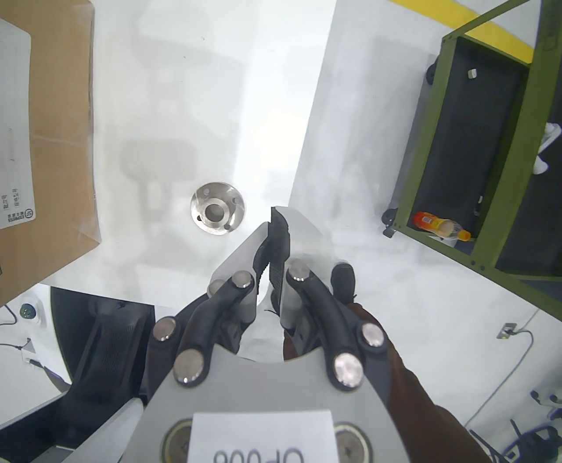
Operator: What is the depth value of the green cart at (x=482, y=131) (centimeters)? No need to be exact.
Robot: 68 cm
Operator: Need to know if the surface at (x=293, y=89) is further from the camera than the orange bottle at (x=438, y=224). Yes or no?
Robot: no
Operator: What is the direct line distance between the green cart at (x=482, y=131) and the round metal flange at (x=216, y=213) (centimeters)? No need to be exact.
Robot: 98 cm
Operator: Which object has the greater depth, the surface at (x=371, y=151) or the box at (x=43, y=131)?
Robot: the surface at (x=371, y=151)
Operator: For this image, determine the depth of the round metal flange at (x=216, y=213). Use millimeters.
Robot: 211 mm
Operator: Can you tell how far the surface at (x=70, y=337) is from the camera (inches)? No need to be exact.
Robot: 24 in
